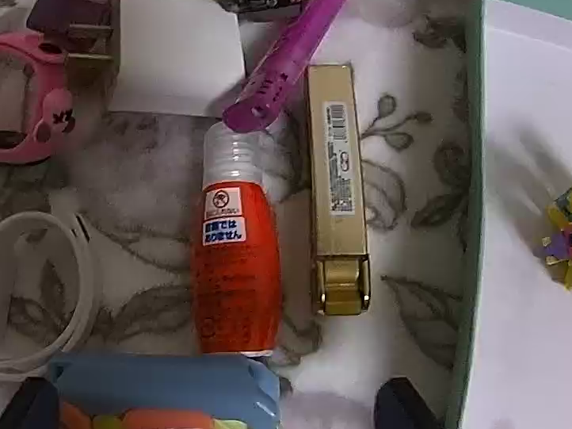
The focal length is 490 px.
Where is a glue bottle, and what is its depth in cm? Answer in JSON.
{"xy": [236, 258], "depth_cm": 14.0}
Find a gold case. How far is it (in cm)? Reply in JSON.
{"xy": [339, 186], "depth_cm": 13.9}
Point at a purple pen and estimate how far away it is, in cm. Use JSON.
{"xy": [287, 51], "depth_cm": 14.2}
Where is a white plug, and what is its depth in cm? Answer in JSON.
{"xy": [177, 51], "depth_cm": 14.3}
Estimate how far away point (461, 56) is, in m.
0.16
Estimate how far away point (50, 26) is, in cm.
14.9
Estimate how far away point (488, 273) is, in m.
0.14
